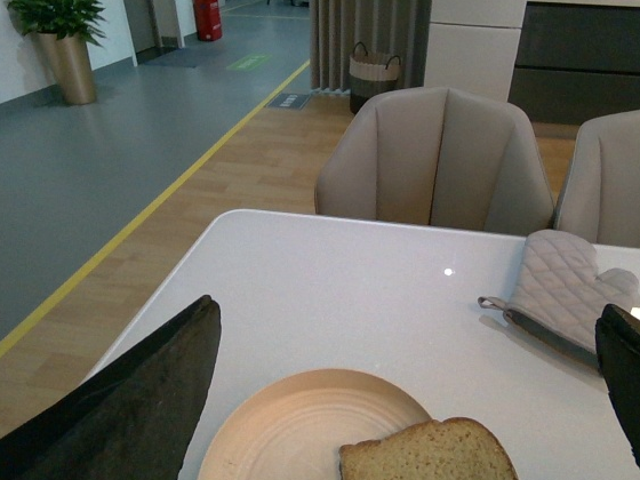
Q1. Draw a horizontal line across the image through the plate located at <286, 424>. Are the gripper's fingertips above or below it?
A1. The gripper's fingertips appear above the plate located at <286, 424> in the image.

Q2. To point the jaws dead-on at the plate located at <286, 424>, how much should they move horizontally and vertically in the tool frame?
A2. That's 9 cm to the left and 34 cm down.

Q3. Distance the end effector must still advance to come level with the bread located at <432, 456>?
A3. That'd be 16 cm.

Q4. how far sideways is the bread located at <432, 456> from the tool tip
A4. It comes to 5 cm to the right.

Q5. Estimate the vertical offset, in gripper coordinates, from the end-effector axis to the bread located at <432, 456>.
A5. The gripper's vertical error to the bread located at <432, 456>, expressed in its own frame, is 30 cm down.

